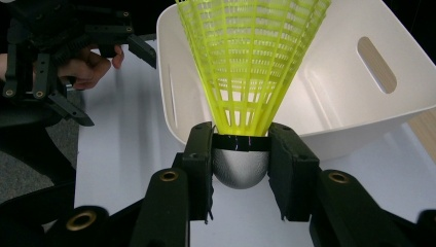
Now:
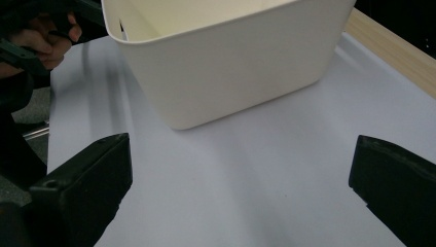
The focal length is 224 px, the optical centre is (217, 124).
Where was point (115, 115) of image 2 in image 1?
[144, 144]
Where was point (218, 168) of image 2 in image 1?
[236, 227]
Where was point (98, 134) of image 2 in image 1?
[125, 162]
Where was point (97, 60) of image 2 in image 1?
[130, 73]
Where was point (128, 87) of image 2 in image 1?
[158, 113]
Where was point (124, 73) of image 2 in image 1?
[157, 95]
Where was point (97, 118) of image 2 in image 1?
[125, 143]
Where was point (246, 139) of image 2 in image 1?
[266, 202]
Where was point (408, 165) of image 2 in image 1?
on the gripper
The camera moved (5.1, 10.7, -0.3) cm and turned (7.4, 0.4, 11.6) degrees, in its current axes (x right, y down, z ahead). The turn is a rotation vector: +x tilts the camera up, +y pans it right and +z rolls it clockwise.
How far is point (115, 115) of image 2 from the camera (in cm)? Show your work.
In image 1: (144, 144)
Lens distortion: small
Without the rotation = (144, 144) rotated by (-7.4, -0.4, -11.6) degrees = (149, 189)
Disparity in y = 189 - 115 = 74 px
Pixels from centre = 189 - 124 = 65 px
Depth = (focal length × move down - pixels from centre × move ahead) / disparity = (224 × 10.7 - 65 × (-0.3)) / 74 = (2396.8 - (-19.5)) / 74 = 2416.3 / 74 = 32.7 cm
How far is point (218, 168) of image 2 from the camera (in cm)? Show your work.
In image 1: (236, 227)
Lens distortion: small
Without the rotation = (236, 227) rotated by (-7.4, -0.4, -11.6) degrees = (261, 258)
Disparity in y = 258 - 168 = 90 px
Pixels from centre = 258 - 124 = 134 px
Depth = (focal length × move down - pixels from centre × move ahead) / disparity = (224 × 10.7 - 134 × (-0.3)) / 90 = (2396.8 - (-40.2)) / 90 = 2437 / 90 = 27.1 cm
